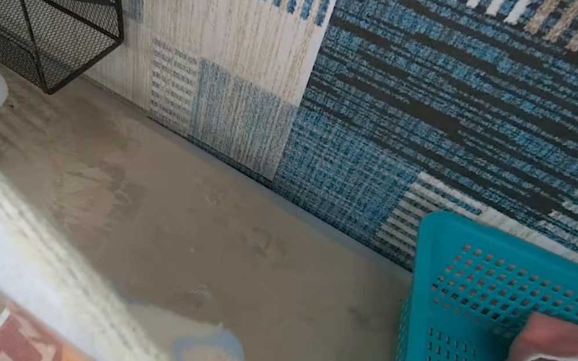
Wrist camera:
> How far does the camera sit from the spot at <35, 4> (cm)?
48.2 centimeters.
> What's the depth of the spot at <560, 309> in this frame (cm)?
40.1 centimeters.
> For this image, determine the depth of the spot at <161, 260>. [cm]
38.5 centimeters.
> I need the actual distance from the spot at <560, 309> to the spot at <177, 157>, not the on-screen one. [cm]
42.6 centimeters.
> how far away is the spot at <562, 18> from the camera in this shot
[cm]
31.0 centimeters.
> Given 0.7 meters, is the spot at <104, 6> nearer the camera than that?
Yes.
